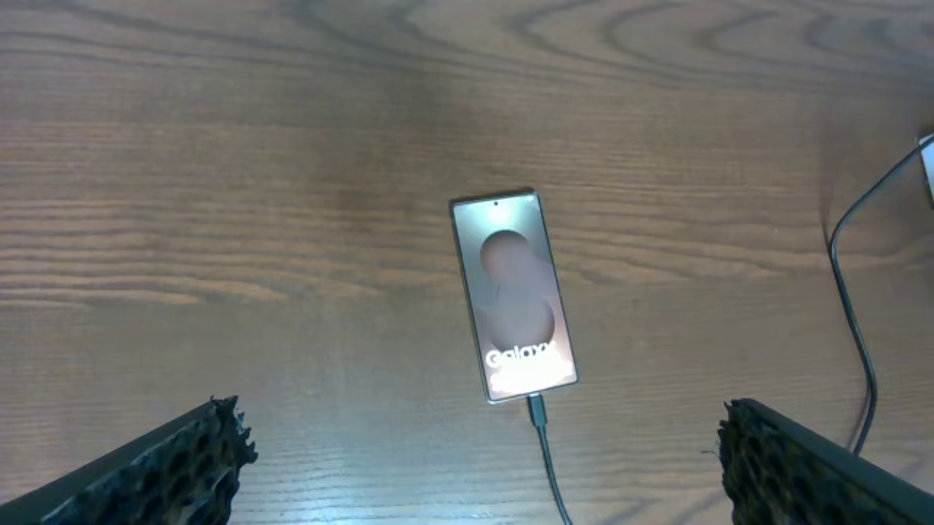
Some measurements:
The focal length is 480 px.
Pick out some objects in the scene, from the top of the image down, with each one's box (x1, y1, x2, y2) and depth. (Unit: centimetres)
- silver rectangular device: [451, 188, 578, 402], 38.7 cm
- black cable: [528, 394, 572, 525], 37.7 cm

